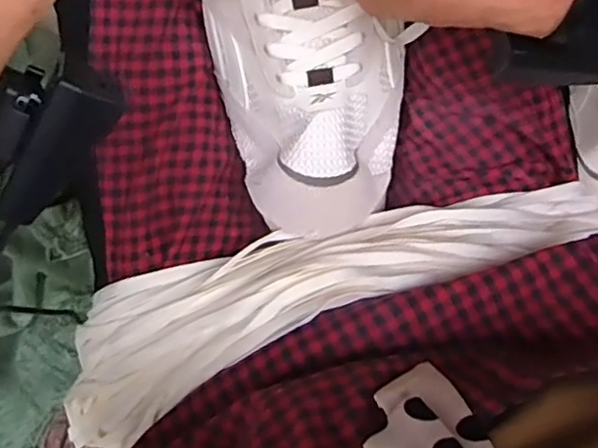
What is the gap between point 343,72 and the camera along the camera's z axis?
14.89 inches

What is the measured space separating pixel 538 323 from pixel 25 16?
0.915 ft

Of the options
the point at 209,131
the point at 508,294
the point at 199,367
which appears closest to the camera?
the point at 508,294

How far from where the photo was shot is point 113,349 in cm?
39.5

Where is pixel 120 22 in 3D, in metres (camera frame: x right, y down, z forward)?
(-0.109, -0.123, 0.393)

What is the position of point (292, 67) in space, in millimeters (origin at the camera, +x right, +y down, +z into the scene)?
(-4, -92, 375)

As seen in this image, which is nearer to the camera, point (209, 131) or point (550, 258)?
point (550, 258)

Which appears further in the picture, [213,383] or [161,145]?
[161,145]

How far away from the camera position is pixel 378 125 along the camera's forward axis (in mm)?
405

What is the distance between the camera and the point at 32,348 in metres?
0.784

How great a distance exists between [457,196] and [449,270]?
0.073 metres

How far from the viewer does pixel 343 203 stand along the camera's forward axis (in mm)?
386

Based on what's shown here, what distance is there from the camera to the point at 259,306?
366 mm

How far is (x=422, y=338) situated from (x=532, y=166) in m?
0.148

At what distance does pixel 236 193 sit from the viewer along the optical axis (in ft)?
1.398

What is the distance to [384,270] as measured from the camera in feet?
1.175

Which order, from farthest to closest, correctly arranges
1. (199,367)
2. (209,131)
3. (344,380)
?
(209,131)
(199,367)
(344,380)

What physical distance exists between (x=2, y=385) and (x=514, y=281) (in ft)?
2.228

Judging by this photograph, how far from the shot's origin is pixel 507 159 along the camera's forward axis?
0.410m

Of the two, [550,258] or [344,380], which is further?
[550,258]

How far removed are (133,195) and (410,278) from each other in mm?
180

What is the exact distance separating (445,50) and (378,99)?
0.182 feet

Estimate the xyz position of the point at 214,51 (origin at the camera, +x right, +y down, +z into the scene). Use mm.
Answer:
(-54, -111, 410)
